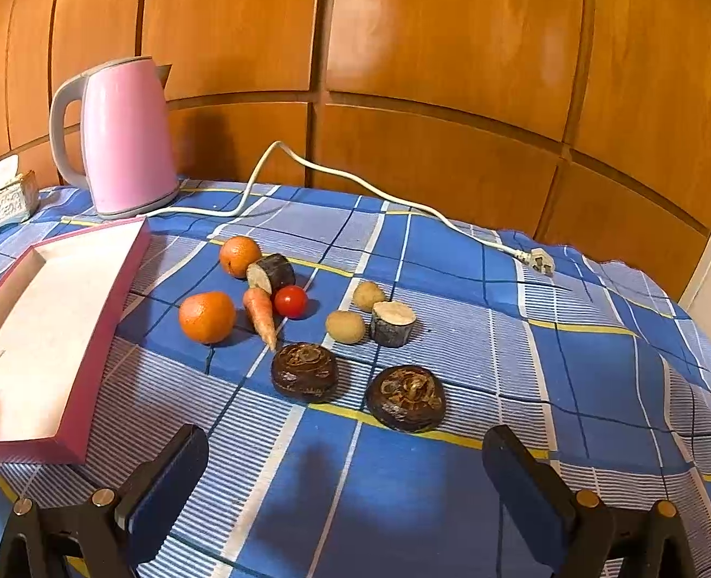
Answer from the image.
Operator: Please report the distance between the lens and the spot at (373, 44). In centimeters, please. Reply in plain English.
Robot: In camera coordinates, the spot at (373, 44) has a depth of 38.6 cm.
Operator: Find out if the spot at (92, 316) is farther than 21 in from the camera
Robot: No.
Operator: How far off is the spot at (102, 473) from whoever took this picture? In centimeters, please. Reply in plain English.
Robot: The spot at (102, 473) appears at a camera distance of 12.0 cm.
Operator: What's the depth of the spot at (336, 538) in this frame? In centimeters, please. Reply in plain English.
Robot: The spot at (336, 538) sits 12.3 cm from the camera.
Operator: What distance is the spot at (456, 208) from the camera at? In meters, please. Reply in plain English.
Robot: The distance from the camera to the spot at (456, 208) is 0.493 m.
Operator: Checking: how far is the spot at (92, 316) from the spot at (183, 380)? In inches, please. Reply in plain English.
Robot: distance from the spot at (92, 316) to the spot at (183, 380) is roughly 4.8 in
